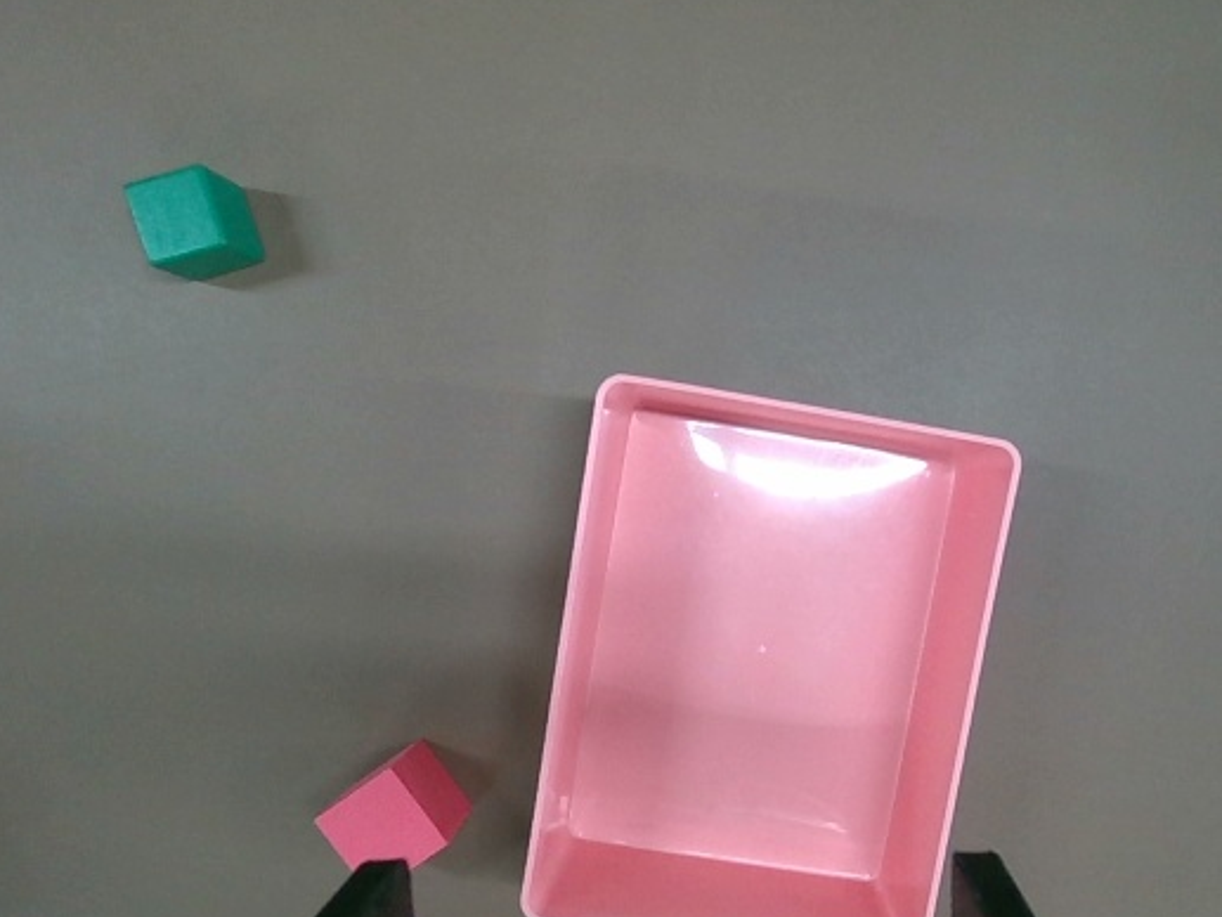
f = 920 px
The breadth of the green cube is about 65 mm.
